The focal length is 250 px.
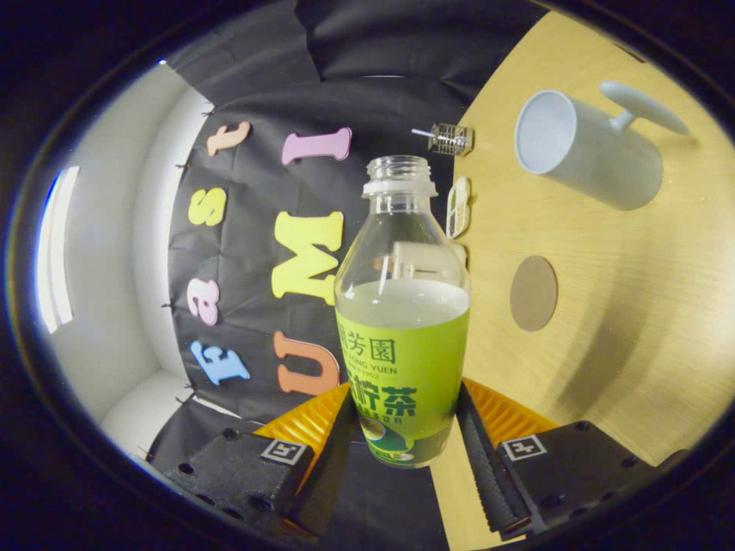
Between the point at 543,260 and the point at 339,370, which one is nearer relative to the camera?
the point at 543,260

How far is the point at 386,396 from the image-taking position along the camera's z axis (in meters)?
0.100

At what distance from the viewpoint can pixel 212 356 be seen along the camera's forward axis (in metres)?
1.002

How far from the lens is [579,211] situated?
0.629 ft

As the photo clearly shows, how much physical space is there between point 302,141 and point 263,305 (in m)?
0.740

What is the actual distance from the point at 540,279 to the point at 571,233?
0.091 meters

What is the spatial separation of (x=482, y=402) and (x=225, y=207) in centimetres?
110.2

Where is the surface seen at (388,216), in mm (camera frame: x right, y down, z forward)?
(8, -29, 102)

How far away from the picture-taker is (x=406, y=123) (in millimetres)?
714

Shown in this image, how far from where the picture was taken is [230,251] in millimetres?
904

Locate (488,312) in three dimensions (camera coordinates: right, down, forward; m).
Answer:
(0.238, 0.085, 0.445)

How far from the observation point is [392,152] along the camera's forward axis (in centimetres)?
74.6

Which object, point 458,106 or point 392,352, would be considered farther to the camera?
point 458,106

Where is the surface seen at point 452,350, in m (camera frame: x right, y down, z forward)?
(0.036, 0.037, 0.097)

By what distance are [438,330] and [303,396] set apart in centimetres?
110.0

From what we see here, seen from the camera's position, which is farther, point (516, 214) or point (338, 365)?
point (338, 365)

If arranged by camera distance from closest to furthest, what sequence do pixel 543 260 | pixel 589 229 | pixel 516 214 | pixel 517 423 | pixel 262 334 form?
pixel 517 423
pixel 589 229
pixel 543 260
pixel 516 214
pixel 262 334

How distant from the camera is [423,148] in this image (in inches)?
28.57

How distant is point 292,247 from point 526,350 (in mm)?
807

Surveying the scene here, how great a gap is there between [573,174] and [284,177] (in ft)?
3.016

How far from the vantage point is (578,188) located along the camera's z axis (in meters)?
0.127

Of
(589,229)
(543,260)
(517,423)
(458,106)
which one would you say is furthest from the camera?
(458,106)

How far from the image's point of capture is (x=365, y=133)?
0.745 meters
